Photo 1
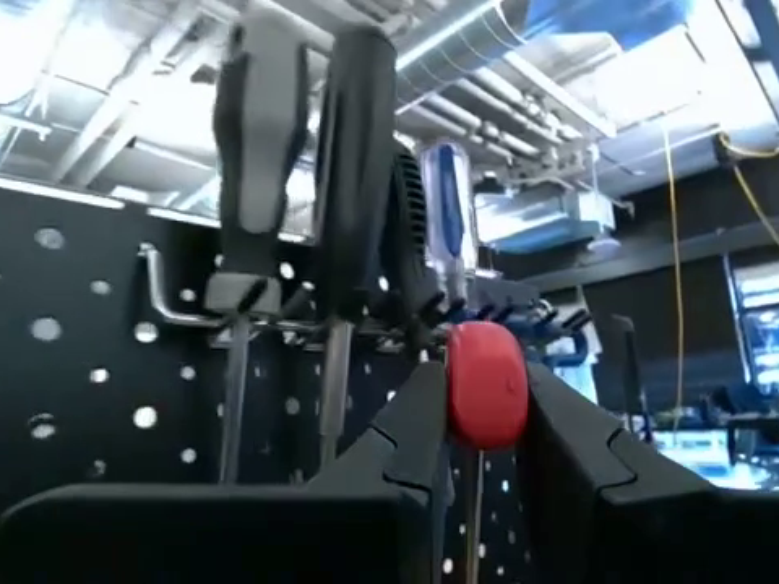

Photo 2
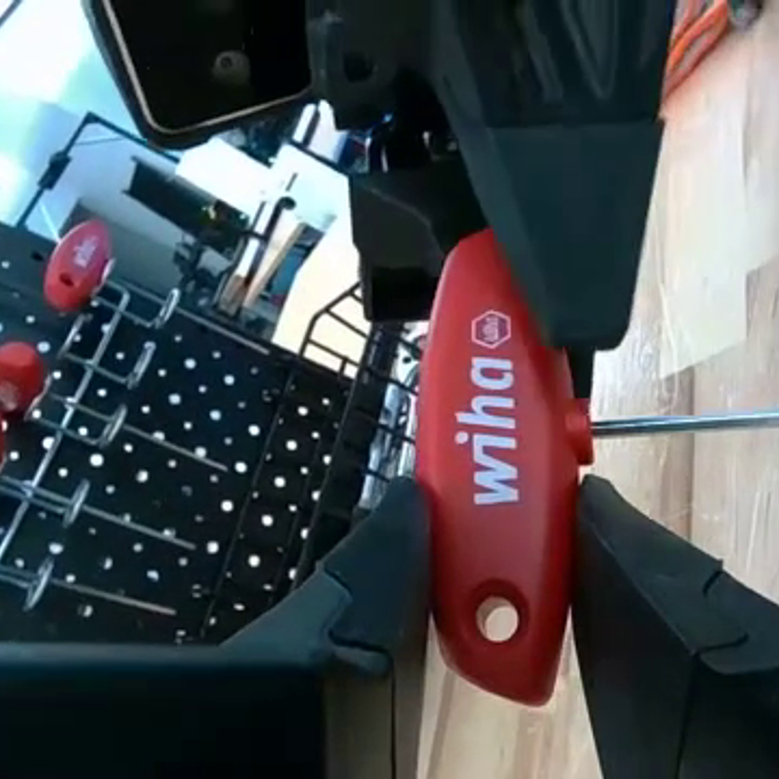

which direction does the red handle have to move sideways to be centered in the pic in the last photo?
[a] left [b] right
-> [b]
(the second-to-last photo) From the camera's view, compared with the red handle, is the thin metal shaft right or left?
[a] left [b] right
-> [a]
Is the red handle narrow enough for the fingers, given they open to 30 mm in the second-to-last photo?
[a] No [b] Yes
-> [b]
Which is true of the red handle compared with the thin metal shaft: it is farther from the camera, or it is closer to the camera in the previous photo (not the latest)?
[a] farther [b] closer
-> [b]
